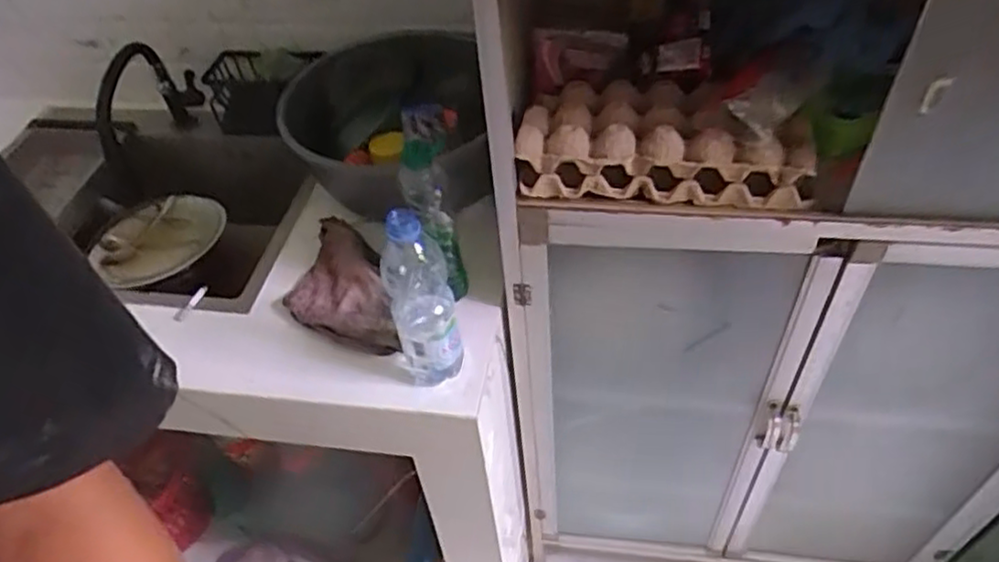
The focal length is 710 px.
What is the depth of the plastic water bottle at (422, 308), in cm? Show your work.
Endpoints: (395, 208), (444, 380)
True size ≈ 19.0 cm
Size in pixels = sqrt((444 - 395)^2 + (380 - 208)^2) = 179 px
Depth = focal length * true size / size in pixels = 710 * 19.0 / 179 = 75.4 cm
